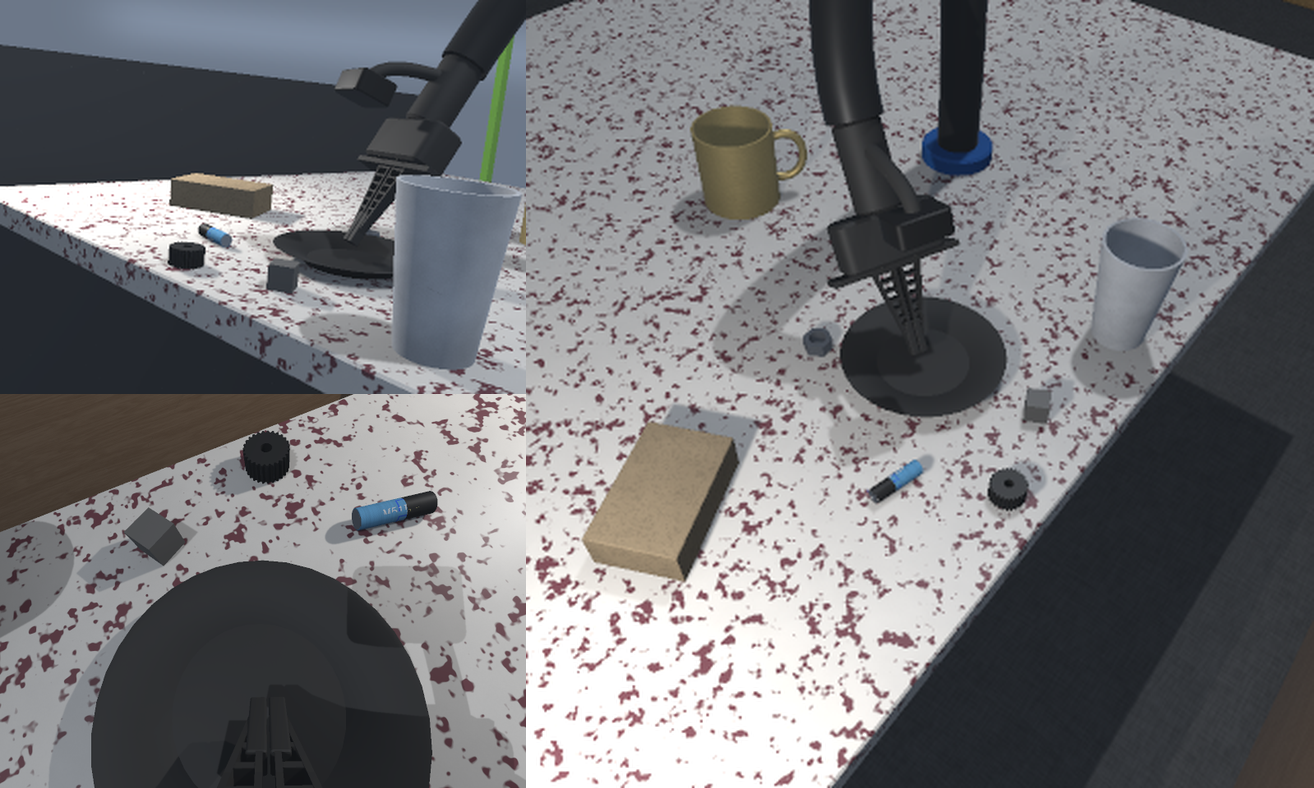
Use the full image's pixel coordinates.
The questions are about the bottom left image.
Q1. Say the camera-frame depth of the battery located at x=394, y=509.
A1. Approx. 0.169 m

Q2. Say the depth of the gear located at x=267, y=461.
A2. Approx. 0.185 m

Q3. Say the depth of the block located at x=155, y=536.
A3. Approx. 0.163 m

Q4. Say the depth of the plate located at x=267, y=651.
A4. Approx. 0.153 m

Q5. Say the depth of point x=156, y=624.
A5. Approx. 0.152 m

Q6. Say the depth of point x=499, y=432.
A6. Approx. 0.203 m

